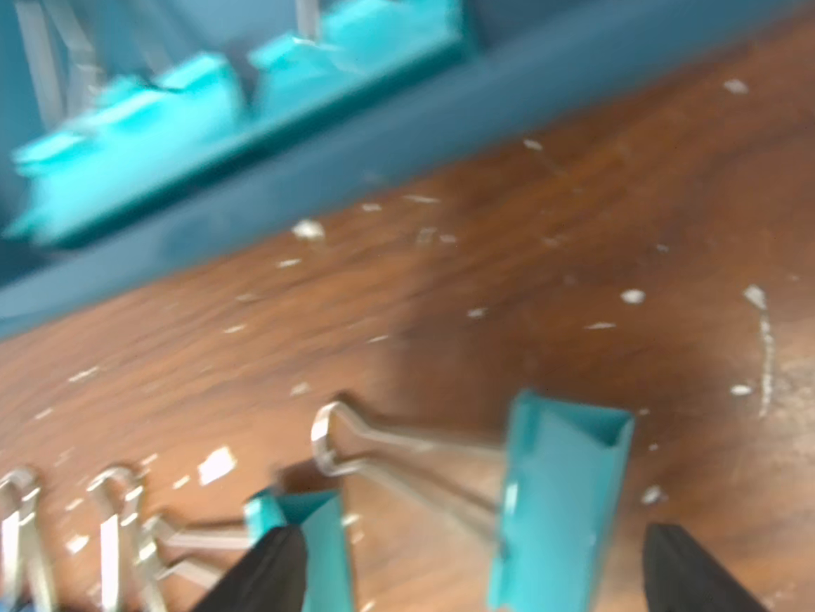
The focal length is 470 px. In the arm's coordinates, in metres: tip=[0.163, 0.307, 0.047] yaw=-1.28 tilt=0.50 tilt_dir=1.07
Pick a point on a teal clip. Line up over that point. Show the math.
Teal clip: pixel (561, 532)
Spot straight below the gripper: (501, 491)
Gap right in the picture: about 0.015 m
Gap up in the picture: about -0.001 m
Picture right, in the arm's axes = (cos(yaw), sin(yaw)) = (cos(-1.28), sin(-1.28)) = (0.287, -0.958)
Picture up, in the arm's axes = (-sin(yaw), cos(yaw)) = (0.958, 0.287)
Move = gap right * picture right + gap up * picture up = 0.015 * (0.287, -0.958) + (-0.001) * (0.958, 0.287) = (0.003, -0.015) m
Target = tip + move = (0.163, 0.307) + (0.003, -0.015) = (0.166, 0.292) m
Distance to move = sqrt(0.003^2 + (-0.015)^2) = 0.015 m
Lined up before moving (within 0.02 m)? 0.015 < 0.02, so yes
